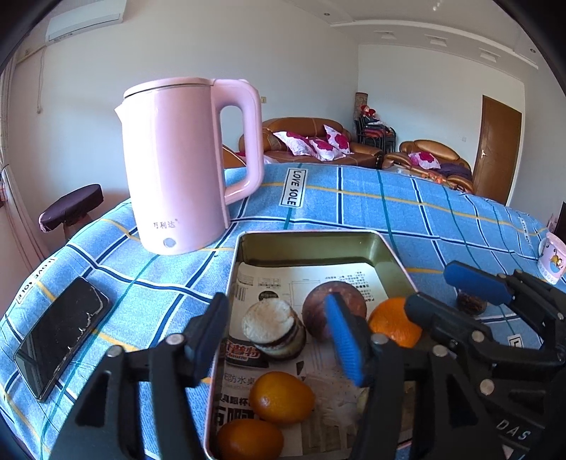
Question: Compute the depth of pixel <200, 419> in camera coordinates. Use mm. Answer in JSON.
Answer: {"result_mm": 101}

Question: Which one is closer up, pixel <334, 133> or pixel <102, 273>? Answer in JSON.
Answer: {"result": "pixel <102, 273>"}

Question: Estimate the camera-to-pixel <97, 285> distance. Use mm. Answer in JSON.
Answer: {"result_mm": 188}

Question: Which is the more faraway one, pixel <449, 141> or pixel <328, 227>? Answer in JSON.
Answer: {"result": "pixel <449, 141>"}

